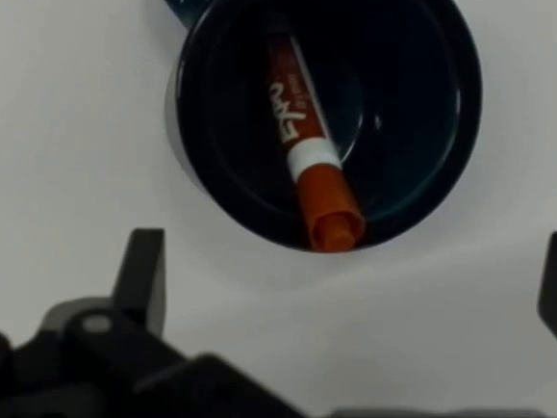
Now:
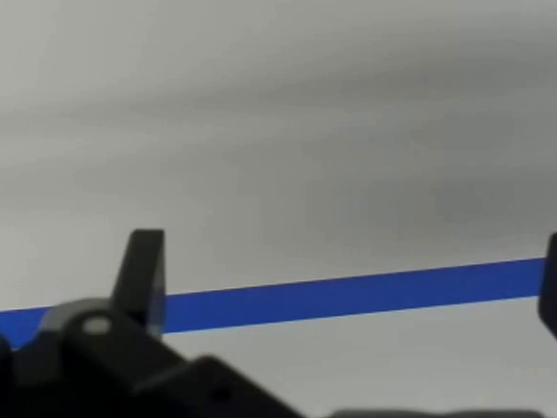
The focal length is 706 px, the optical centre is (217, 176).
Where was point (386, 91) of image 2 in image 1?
out of view
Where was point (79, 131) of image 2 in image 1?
out of view
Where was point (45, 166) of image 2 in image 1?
out of view
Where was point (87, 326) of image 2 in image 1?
on the gripper
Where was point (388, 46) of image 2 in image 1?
out of view
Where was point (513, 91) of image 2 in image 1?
out of view
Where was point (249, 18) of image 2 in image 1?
out of view
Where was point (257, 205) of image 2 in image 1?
out of view
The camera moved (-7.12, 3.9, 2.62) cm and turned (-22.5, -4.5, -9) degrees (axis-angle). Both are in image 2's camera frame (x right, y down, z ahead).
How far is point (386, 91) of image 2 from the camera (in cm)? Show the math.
Same point in image 1: out of view, so can't triangulate
Depth ≈ 32.0 cm
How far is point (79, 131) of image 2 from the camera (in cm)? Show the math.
Same point in image 1: out of view, so can't triangulate
Depth ≈ 31.9 cm
